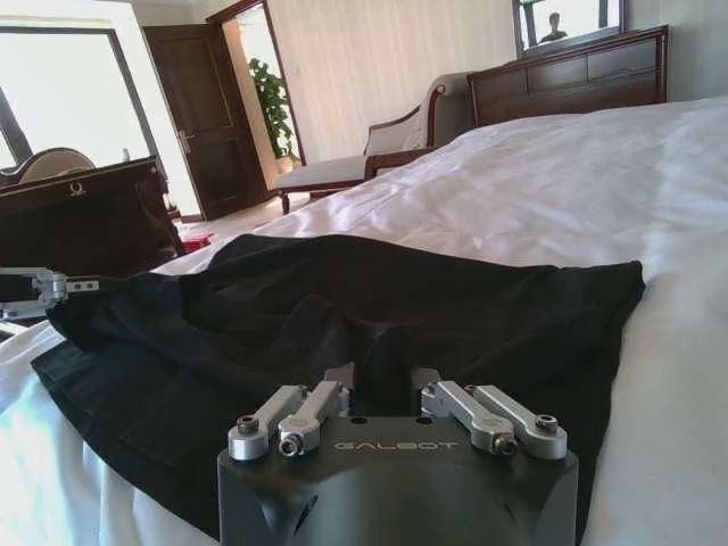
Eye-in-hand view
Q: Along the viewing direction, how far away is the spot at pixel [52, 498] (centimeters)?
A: ~29 cm.
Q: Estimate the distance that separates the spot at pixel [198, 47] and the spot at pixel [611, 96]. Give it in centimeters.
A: ~408 cm.
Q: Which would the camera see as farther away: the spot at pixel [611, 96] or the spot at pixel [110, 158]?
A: The spot at pixel [110, 158].
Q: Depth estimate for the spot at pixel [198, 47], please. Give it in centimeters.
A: ~471 cm.
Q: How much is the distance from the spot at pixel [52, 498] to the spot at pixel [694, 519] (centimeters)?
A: ~37 cm.
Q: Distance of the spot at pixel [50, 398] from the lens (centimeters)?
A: ~40 cm.
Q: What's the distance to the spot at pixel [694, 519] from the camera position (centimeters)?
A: ~19 cm.
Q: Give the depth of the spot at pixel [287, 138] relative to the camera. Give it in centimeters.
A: ~561 cm.
